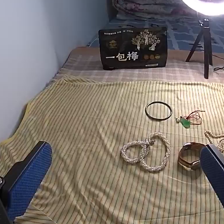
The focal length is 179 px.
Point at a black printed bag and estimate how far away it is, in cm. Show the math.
Pixel: (134, 49)
Edges: (99, 49), (167, 46)
Span in pixels = √((167 - 99)² + (49 - 46)²) = 68 px
Real span ≈ 23.7 cm
Distance = focal length × real span / span in pixels = 179 × 23.7 / 68 = 62.4 cm
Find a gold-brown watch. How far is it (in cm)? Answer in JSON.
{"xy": [190, 157], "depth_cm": 33.9}
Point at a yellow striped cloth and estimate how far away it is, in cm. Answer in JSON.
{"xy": [94, 131], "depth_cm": 40.9}
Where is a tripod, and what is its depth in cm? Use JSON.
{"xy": [207, 50], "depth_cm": 56.5}
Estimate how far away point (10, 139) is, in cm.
37.6
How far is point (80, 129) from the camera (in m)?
0.417
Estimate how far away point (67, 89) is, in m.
0.544
